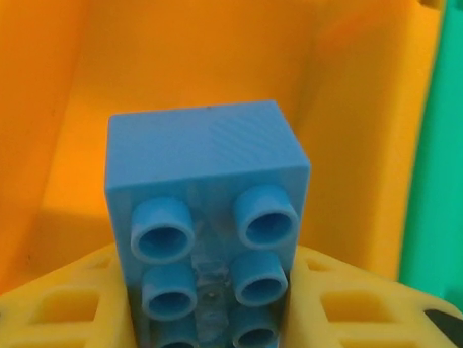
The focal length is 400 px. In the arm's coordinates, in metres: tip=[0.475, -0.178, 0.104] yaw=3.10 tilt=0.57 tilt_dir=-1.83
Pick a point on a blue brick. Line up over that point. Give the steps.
Blue brick: pixel (207, 184)
Where the gripper would land: (210, 269)
Offset right in the image ≈ -0.005 m
Offset up in the image ≈ 0.022 m
Image right, in the arm's axes = (cos(yaw), sin(yaw)) = (cos(3.10), sin(3.10)) = (-0.999, 0.042)
Image up, in the arm's axes = (-sin(yaw), cos(yaw)) = (-0.042, -0.999)
Move = offset right × image right + offset up × image up = -0.005 × (-0.999, 0.042) + 0.022 × (-0.042, -0.999) = (0.004, -0.022) m
Target = tip + move = (0.475, -0.178) + (0.004, -0.022) = (0.479, -0.200) m
Distance to move = √(0.004² + (-0.022)²) = 0.022 m
Lined up to begin with (within 0.02 m)? 0.022 ≥ 0.02, so no
